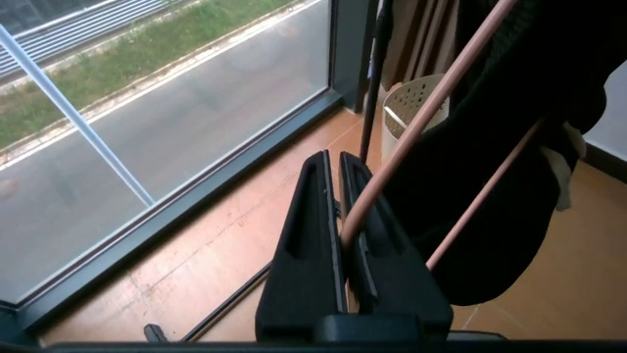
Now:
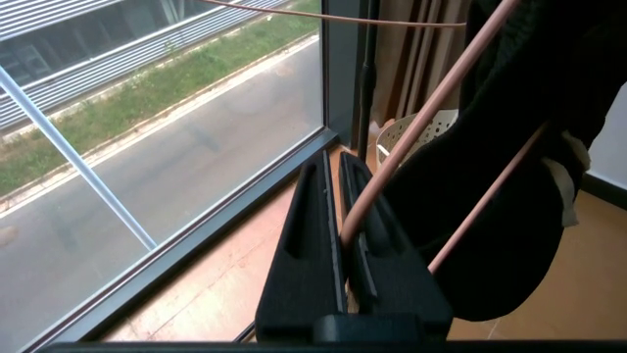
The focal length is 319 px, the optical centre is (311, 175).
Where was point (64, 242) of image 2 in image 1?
[64, 197]
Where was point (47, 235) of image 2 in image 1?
[47, 189]
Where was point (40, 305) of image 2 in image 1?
[45, 255]
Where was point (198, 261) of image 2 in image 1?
[197, 220]
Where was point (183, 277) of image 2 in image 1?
[182, 235]
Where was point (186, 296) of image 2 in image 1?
[185, 253]
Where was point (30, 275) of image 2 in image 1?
[33, 227]
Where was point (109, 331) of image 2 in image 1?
[109, 282]
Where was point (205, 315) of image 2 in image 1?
[203, 271]
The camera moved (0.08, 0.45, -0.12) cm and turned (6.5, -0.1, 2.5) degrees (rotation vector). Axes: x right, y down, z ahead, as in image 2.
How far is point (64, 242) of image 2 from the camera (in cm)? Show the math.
Match in image 1: (64, 197)
Lens distortion: small
Corrected for the turn = (64, 197) rotated by (-6.5, 0.1, -2.5) degrees = (63, 245)
Shift in y = 245 - 242 = 3 px, too small to triangulate
Estimated depth ≈ 83.8 cm
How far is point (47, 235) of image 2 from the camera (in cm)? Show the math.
Match in image 1: (47, 189)
Lens distortion: small
Corrected for the turn = (47, 189) rotated by (-6.5, 0.1, -2.5) degrees = (46, 237)
Shift in y = 237 - 235 = 2 px, too small to triangulate
Estimated depth ≈ 79.6 cm
